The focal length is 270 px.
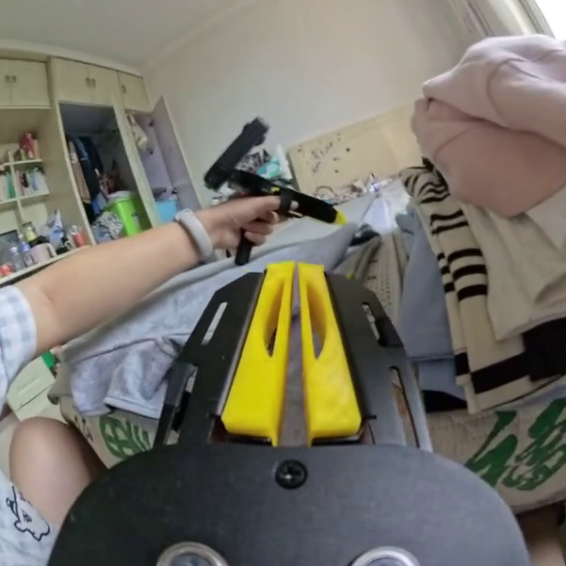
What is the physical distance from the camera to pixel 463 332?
5.71 inches

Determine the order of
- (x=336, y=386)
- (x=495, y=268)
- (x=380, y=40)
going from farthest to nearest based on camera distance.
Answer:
(x=380, y=40)
(x=495, y=268)
(x=336, y=386)

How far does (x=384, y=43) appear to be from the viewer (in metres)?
1.660

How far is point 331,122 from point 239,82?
1047 mm

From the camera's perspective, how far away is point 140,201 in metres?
2.320

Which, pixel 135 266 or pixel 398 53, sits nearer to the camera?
pixel 135 266

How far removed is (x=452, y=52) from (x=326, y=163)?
1.605m

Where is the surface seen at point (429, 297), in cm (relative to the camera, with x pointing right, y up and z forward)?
(11.2, -1.2, 18.5)

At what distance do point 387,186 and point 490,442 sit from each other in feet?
5.895

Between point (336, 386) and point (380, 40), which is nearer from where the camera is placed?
point (336, 386)

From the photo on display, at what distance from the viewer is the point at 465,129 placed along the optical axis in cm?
14.1

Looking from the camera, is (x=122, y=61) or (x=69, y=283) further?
(x=122, y=61)

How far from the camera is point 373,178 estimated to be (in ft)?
5.701

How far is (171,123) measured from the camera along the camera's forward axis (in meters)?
2.505

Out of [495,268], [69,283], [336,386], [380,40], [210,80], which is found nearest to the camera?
[336,386]

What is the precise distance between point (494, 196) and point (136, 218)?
277.2 cm

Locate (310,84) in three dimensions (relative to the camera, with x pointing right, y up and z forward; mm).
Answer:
(242, 1823, 2037)

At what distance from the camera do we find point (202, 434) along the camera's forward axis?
0.188 ft

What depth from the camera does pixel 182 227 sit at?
13.24 inches

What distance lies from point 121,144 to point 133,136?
0.619 feet

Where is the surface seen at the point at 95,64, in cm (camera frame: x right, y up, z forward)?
(-201.8, 226.3, 180.1)

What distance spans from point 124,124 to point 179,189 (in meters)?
0.962

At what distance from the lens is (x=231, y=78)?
2201mm
